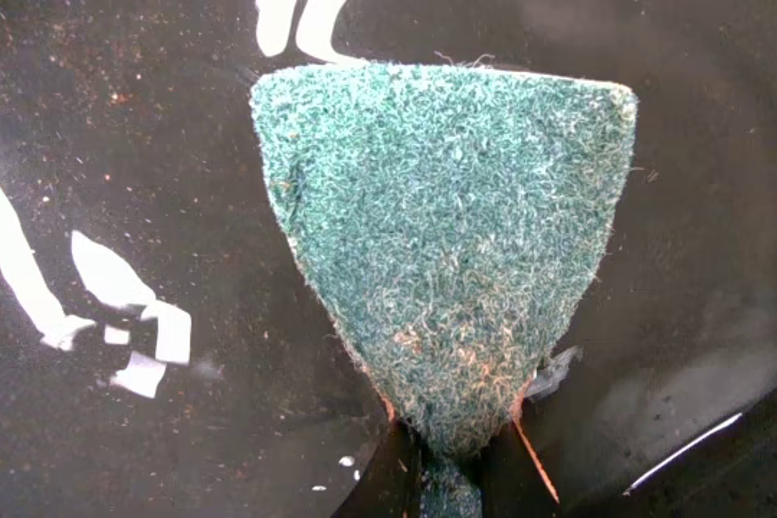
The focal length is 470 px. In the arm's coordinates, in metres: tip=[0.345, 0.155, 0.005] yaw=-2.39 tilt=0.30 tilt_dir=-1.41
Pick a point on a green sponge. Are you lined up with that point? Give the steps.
Green sponge: at (446, 167)
Spot straight below the gripper: (450, 426)
Offset right in the picture ≈ -0.002 m
Offset up in the picture ≈ 0.052 m
Picture right, in the arm's axes = (cos(yaw), sin(yaw)) = (cos(-2.39), sin(-2.39)) = (-0.731, -0.683)
Picture up, in the arm's axes = (-sin(yaw), cos(yaw)) = (0.683, -0.731)
Move = offset right × picture right + offset up × picture up = -0.002 × (-0.731, -0.683) + 0.052 × (0.683, -0.731) = (0.037, -0.037) m
Target = tip + move = (0.345, 0.155) + (0.037, -0.037) = (0.382, 0.118) m
Distance to move = √(0.037² + (-0.037)²) = 0.052 m
Lined up (within 0.02 m)? 0.052 ≥ 0.02, so no
